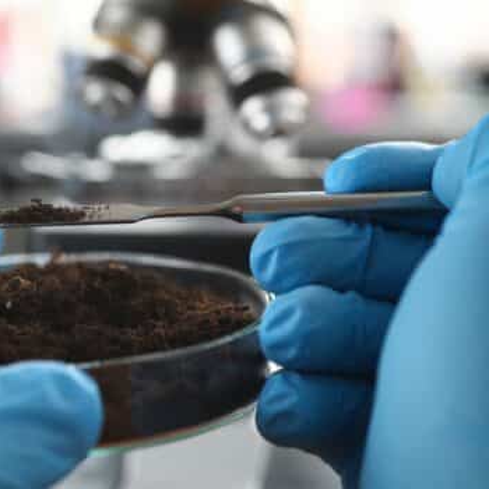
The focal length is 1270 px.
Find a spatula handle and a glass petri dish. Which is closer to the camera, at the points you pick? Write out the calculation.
Spatula handle: at (331, 206), depth ~ 26.9 cm
Glass petri dish: at (123, 383), depth ~ 24.4 cm
Comparison: 24.4 < 26.9
Closer: glass petri dish
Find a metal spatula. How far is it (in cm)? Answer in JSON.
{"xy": [235, 208], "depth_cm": 26.7}
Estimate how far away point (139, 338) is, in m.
0.258
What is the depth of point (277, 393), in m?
0.285
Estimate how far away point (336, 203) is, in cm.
26.9
